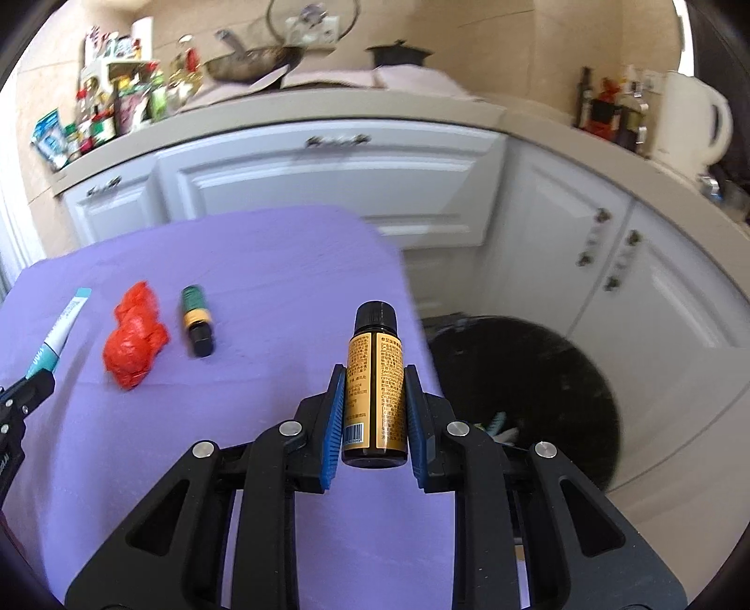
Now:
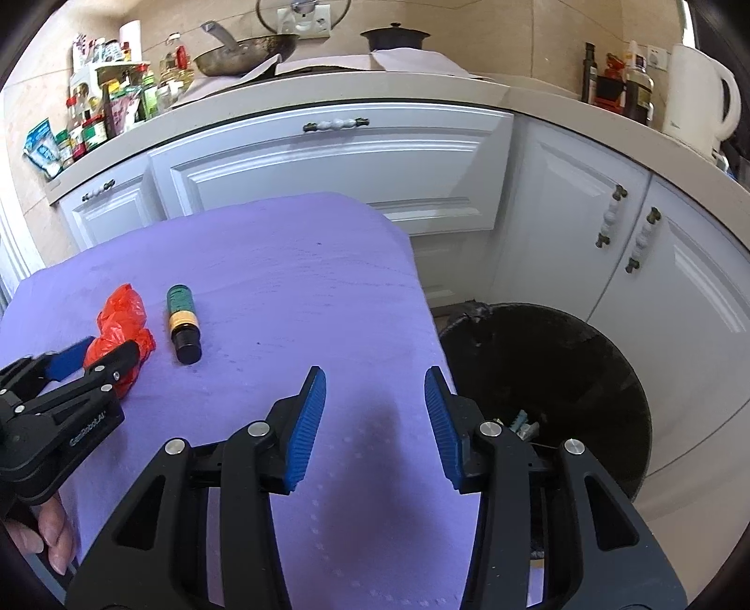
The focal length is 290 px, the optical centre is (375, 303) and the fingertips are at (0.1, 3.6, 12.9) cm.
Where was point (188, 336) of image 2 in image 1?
[203, 332]
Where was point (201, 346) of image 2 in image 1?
[214, 342]
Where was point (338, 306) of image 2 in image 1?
[340, 312]
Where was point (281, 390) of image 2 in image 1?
[294, 383]
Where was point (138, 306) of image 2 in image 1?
[155, 302]
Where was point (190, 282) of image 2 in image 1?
[204, 283]
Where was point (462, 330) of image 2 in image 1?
[445, 339]
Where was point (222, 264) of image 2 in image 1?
[232, 269]
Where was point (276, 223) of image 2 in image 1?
[280, 233]
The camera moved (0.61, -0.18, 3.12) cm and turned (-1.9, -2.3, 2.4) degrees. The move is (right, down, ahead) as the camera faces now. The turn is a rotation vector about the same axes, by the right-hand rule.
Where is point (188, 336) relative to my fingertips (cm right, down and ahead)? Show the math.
Same point in image 1: (203, 332)
Lens distortion: too large to triangulate
Estimated depth ≈ 16.2 cm
Right of the camera ≈ -12.4 cm
Down from the camera ≈ 2.2 cm
Offset = (right, down, depth) - fingertips = (-12.4, 2.2, 16.2) - (0.1, 3.6, 12.9) = (-12.5, -1.4, 3.3) cm
If I closed now, would that point be between the fingertips? no
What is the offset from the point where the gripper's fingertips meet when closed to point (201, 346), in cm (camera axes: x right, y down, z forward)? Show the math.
Same point in image 1: (214, 342)
Lens distortion: too large to triangulate
Estimated depth ≈ 17.6 cm
Right of the camera ≈ -12.3 cm
Down from the camera ≈ 3.1 cm
Offset = (right, down, depth) - fingertips = (-12.3, 3.1, 17.6) - (0.1, 3.6, 12.9) = (-12.4, -0.5, 4.7) cm
If I closed now, would that point be between the fingertips? no
